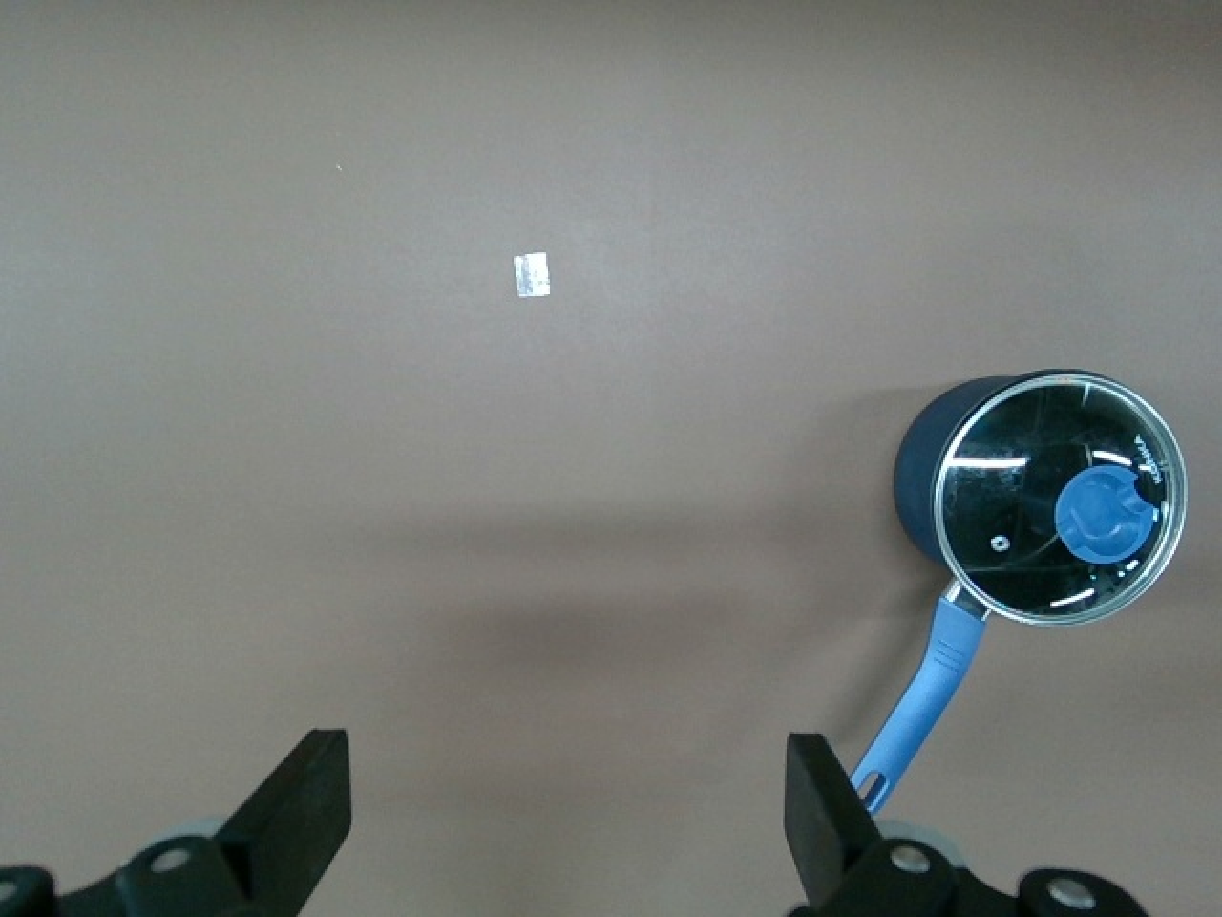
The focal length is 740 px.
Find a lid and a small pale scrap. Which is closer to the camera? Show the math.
Lid: at (1062, 482), depth ≈ 47.1 cm
Small pale scrap: at (527, 266), depth ≈ 54.9 cm
Comparison: 47.1 < 54.9
Closer: lid
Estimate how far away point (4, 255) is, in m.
0.54
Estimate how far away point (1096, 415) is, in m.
0.49
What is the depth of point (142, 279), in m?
0.55
